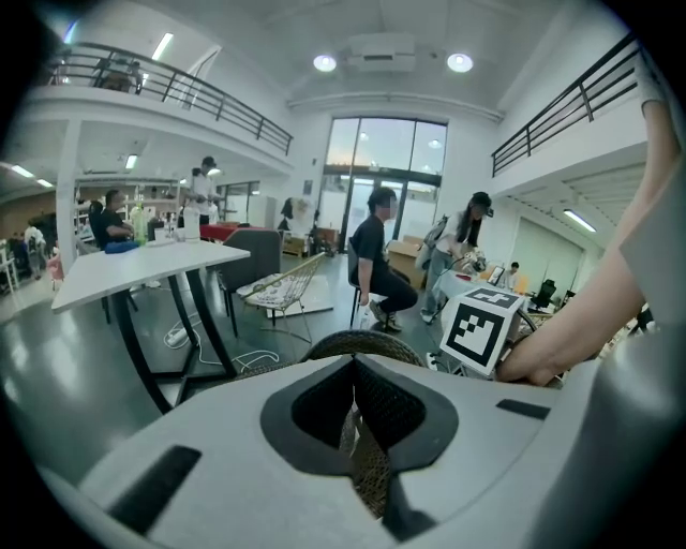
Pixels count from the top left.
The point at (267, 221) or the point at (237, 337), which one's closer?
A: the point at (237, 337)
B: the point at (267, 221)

A

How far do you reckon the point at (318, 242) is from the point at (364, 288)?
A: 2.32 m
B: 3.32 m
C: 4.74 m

B

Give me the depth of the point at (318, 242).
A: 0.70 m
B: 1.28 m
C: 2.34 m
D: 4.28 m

D

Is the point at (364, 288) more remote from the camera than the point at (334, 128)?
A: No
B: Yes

A

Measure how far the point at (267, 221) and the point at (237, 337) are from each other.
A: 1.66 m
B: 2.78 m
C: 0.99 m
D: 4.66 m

D

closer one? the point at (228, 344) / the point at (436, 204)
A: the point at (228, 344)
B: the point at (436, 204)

A

